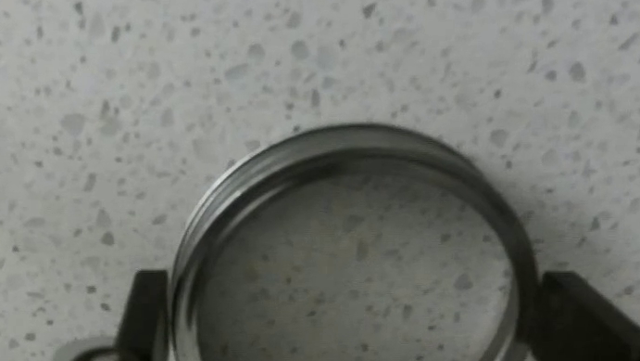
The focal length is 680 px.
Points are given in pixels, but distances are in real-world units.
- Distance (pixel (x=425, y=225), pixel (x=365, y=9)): 54 millimeters
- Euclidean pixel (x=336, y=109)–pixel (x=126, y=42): 50 millimeters
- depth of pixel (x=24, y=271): 157 millimeters
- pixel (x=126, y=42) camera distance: 146 millimeters
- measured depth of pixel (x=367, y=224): 169 millimeters
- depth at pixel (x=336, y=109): 160 millimeters
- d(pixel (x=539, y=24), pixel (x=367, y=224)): 58 millimeters
